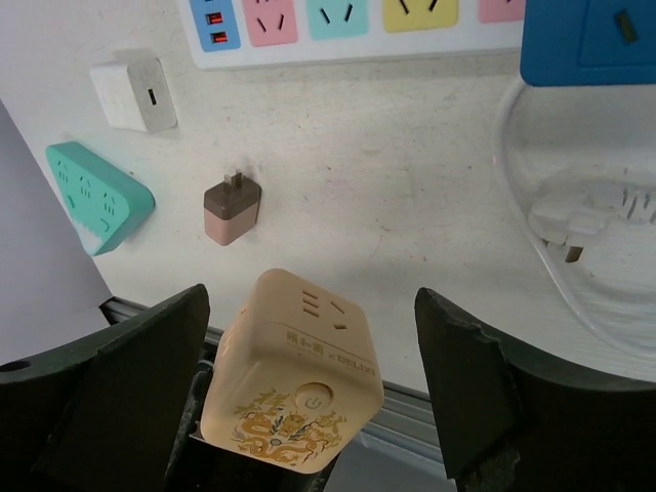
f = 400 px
<question>Counting pixel rows from the top of the image, which of the tan cube plug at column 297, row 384 or the white power strip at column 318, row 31 has the higher row index?</question>
<answer>the tan cube plug</answer>
<question>If the photo is revealed on screen with a downward wipe, which of the tan cube plug or the white power strip shows up first?</question>
<answer>the white power strip</answer>
